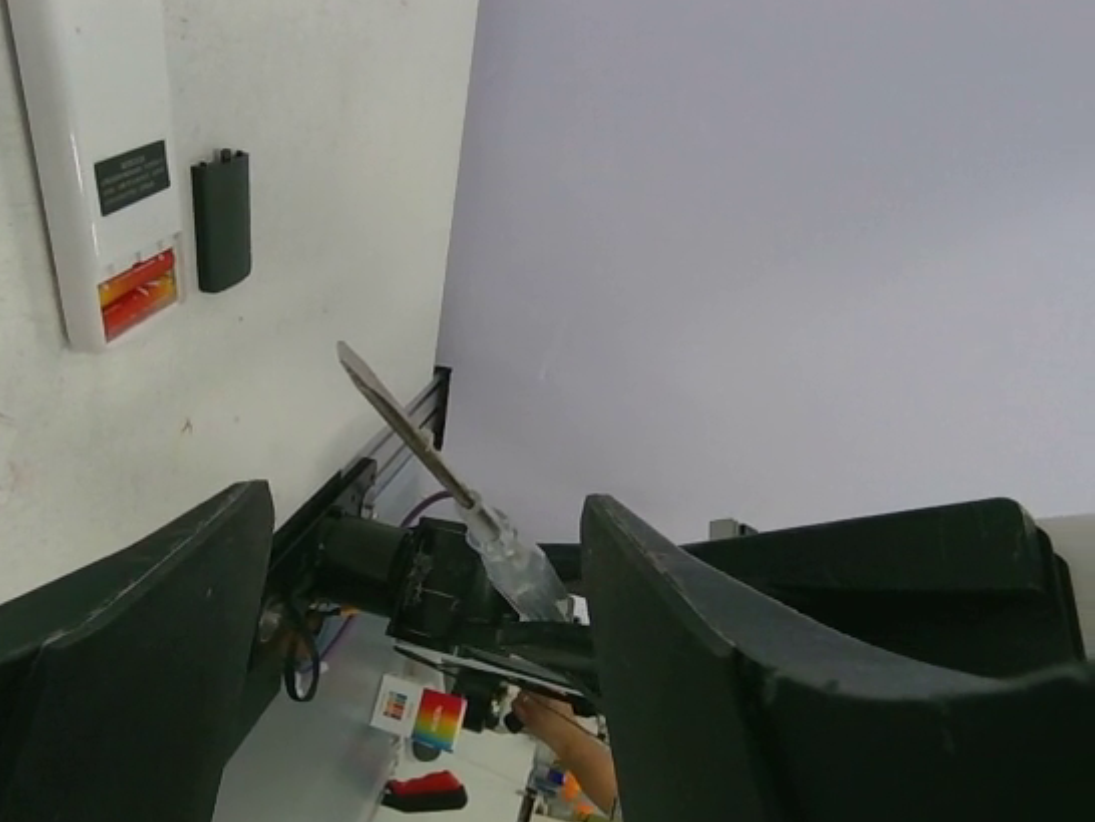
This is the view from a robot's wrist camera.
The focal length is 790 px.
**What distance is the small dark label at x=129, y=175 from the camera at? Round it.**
Approximately 26 cm

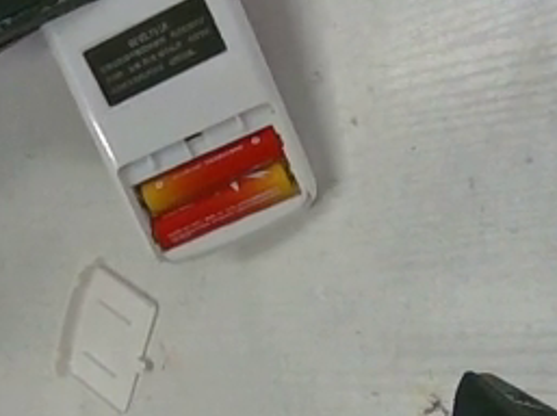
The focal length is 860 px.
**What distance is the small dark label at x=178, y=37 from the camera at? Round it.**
Approximately 23 cm

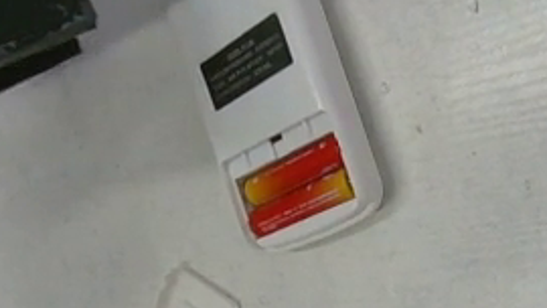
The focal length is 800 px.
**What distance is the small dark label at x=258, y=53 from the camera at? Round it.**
Approximately 25 cm

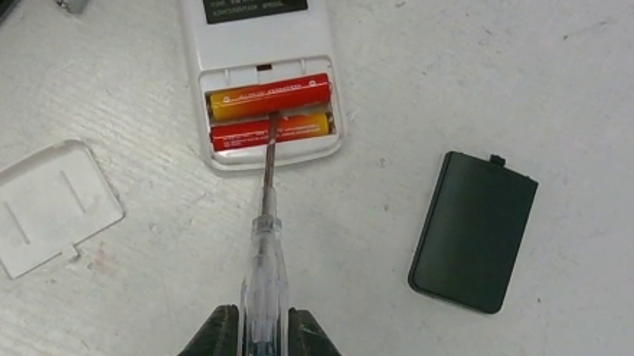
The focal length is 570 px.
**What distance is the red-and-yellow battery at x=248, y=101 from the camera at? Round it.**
Approximately 20 cm

